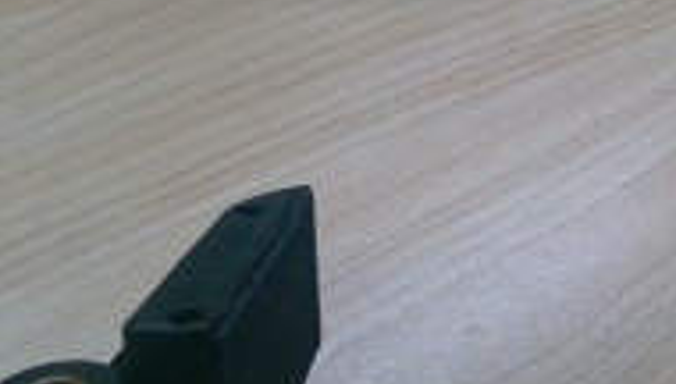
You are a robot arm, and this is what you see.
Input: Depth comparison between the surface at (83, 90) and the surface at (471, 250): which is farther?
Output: The surface at (83, 90)
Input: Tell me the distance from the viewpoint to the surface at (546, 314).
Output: 0.144 meters
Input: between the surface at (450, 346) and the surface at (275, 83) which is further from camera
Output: The surface at (275, 83)
